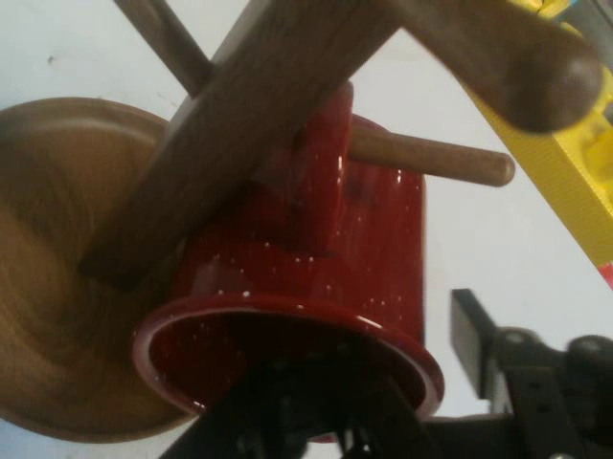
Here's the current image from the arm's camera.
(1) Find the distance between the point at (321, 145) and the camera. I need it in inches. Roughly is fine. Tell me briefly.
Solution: 6 inches.
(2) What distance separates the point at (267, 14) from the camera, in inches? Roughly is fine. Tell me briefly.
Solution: 4 inches, roughly.
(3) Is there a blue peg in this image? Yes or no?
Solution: No
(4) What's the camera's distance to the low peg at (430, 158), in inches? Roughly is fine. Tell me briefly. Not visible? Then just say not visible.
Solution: About 6 inches.
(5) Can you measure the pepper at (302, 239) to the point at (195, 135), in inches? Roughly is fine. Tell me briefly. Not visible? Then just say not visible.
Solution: not visible
